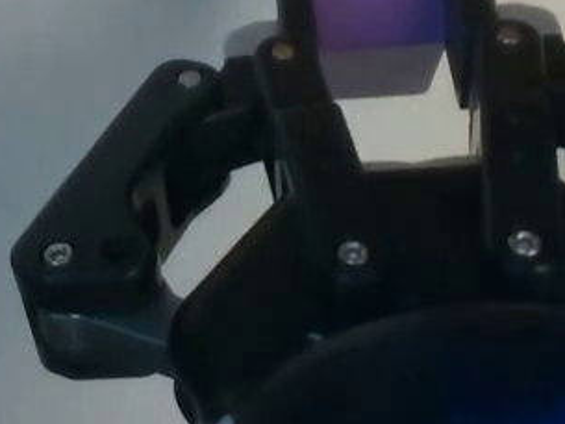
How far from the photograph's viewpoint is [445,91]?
36.8 cm

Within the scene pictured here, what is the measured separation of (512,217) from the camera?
14.0 cm

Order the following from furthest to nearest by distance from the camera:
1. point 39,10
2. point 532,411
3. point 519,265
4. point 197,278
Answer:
point 197,278 > point 39,10 > point 519,265 > point 532,411

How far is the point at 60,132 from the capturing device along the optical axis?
0.364 m

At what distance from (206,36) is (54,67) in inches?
1.95

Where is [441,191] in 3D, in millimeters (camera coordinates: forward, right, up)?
(152, 21, 3)

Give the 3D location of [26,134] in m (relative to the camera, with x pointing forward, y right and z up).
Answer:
(0.363, -0.083, 0.025)

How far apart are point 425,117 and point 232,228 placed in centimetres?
7.5

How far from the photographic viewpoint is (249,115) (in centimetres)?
17.9

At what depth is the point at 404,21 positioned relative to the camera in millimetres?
204

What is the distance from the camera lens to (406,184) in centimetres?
15.4

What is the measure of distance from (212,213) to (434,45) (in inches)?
7.53

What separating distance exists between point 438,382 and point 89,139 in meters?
0.264

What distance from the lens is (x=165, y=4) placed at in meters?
0.346

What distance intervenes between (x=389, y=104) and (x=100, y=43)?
0.096 metres

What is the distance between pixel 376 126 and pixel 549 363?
25.7 cm

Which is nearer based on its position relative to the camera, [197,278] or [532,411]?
[532,411]

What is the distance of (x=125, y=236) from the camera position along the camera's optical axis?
15.4 centimetres

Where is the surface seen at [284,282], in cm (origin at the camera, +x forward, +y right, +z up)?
(14.2, 0.0, -0.9)

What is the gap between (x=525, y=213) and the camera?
0.141 metres

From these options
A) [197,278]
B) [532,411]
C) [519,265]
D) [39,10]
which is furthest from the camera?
[197,278]
